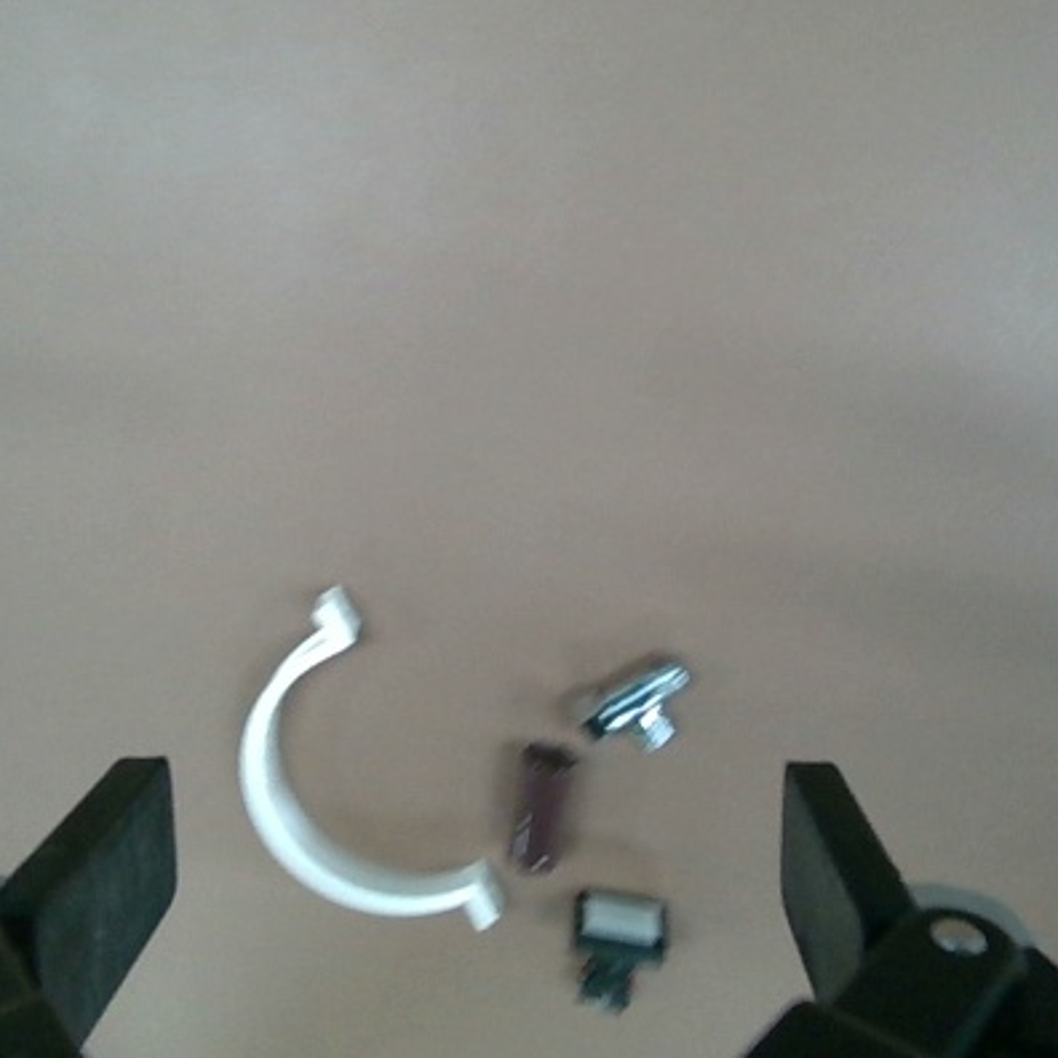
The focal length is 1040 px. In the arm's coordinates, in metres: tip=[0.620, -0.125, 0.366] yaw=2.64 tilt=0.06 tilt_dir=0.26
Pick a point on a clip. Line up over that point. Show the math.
Clip: pixel (279, 821)
Where the gripper would land: (552, 458)
Offset right in the image ≈ -0.150 m
Offset up in the image ≈ -0.193 m
Image right, in the arm's axes = (cos(yaw), sin(yaw)) = (cos(2.64), sin(2.64)) = (-0.877, 0.481)
Image up, in the arm's axes = (-sin(yaw), cos(yaw)) = (-0.481, -0.877)
Move = offset right × image right + offset up × image up = -0.150 × (-0.877, 0.481) + (-0.193) × (-0.481, -0.877) = (0.224, 0.097) m
Goal = tip + move = (0.620, -0.125) + (0.224, 0.097) = (0.844, -0.028) m
Distance to move = √(0.224² + 0.097²) = 0.244 m
Lined up already (within 0.02 m)? 0.244 ≥ 0.02, so no
